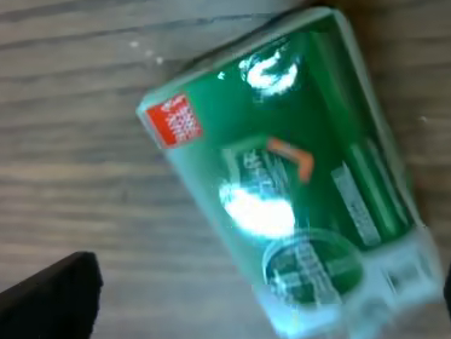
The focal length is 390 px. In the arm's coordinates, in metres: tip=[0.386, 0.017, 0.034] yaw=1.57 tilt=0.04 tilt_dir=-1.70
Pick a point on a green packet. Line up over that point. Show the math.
Green packet: at (290, 183)
Where the gripper would land: (268, 246)
Gap right in the image: about 0.005 m
Gap up in the image: about 0.020 m
Image right, in the arm's axes = (cos(yaw), sin(yaw)) = (cos(1.57), sin(1.57)) = (0.001, 1.000)
Image up, in the arm's axes = (-sin(yaw), cos(yaw)) = (-1.000, 0.001)
Move = gap right * image right + gap up * image up = 0.005 * (0.001, 1.000) + 0.020 * (-1.000, 0.001) = (-0.020, 0.005) m
Target = tip + move = (0.386, 0.017) + (-0.020, 0.005) = (0.366, 0.022) m
Distance to move = sqrt((-0.020)^2 + 0.005^2) = 0.021 m
Lined up already (within 0.02 m)? 0.021 >= 0.02, so no
